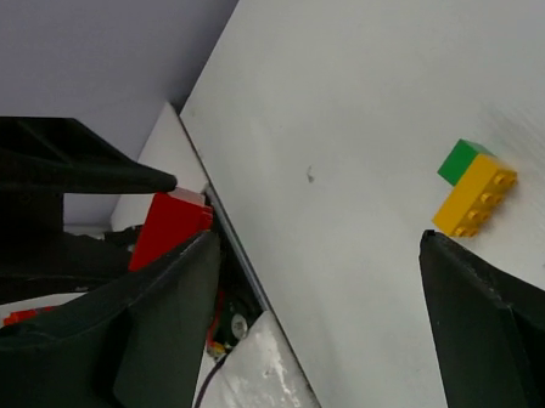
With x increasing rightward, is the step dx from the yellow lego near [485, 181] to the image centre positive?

No

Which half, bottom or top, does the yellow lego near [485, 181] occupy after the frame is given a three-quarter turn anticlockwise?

Bottom

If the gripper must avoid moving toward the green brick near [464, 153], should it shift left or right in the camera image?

Left

